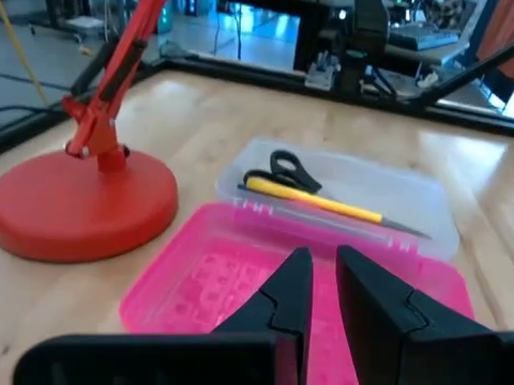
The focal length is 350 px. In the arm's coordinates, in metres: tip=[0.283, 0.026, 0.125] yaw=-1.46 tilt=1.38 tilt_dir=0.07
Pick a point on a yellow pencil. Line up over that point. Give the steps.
Yellow pencil: pixel (312, 200)
Going straight down, the gripper lands: below the picture
Error right in the picture ≈ 0.029 m
Error up in the picture ≈ 0.200 m
Picture right, in the arm's axes = (cos(yaw), sin(yaw)) = (cos(-1.46), sin(-1.46)) = (0.111, -0.994)
Picture up, in the arm's axes = (-sin(yaw), cos(yaw)) = (0.994, 0.111)
Move = error right × picture right + error up × picture up = 0.029 × (0.111, -0.994) + 0.200 × (0.994, 0.111) = (0.202, -0.007) m
Target = tip + move = (0.283, 0.026) + (0.202, -0.007) = (0.485, 0.019) m
Distance to move = √(0.202² + (-0.007)²) = 0.202 m
Lined up before moving (within 0.02 m)? 0.202 ≥ 0.02, so no
